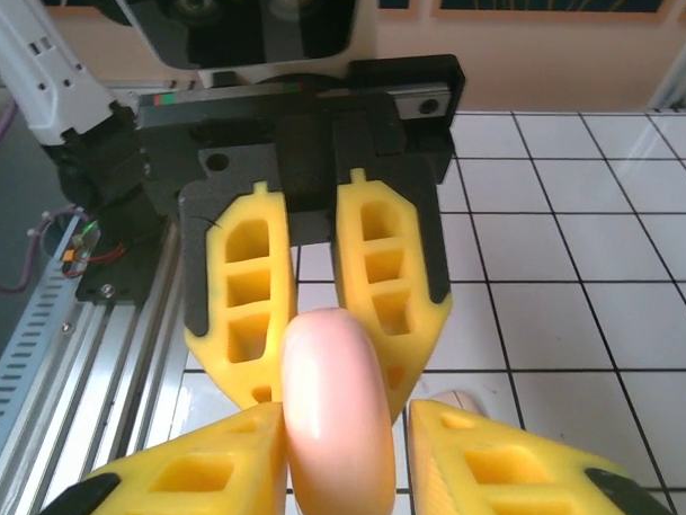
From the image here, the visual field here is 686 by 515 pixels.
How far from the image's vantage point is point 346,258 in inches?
4.44

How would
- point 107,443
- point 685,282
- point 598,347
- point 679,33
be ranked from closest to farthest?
point 107,443
point 598,347
point 685,282
point 679,33

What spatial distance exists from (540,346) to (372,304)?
1.210 ft

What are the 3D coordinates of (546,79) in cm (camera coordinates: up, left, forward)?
(27.9, -32.0, 69.7)

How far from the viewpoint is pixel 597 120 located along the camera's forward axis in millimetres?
649

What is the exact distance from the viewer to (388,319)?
0.379 feet

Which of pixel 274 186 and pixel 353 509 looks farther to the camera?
pixel 274 186

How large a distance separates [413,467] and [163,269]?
43.6 cm

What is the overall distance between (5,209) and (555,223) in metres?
0.659

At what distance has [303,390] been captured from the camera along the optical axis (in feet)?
0.250

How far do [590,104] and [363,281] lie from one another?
782 mm

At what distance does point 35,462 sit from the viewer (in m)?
0.352

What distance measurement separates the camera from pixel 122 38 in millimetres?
645

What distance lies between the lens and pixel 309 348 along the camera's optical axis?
0.082m

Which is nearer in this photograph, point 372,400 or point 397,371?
point 372,400

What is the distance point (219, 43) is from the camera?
88 millimetres

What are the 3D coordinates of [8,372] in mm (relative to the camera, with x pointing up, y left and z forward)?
(-105, 305, 398)

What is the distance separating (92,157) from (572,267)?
486mm

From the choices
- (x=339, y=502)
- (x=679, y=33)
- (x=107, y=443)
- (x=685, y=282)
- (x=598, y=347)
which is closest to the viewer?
(x=339, y=502)

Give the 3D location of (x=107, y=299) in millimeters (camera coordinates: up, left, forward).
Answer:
(-42, 235, 439)

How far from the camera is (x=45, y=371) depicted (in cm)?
39.9

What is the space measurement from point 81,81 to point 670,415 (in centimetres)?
57.4

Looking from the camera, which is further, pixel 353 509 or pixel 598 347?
pixel 598 347
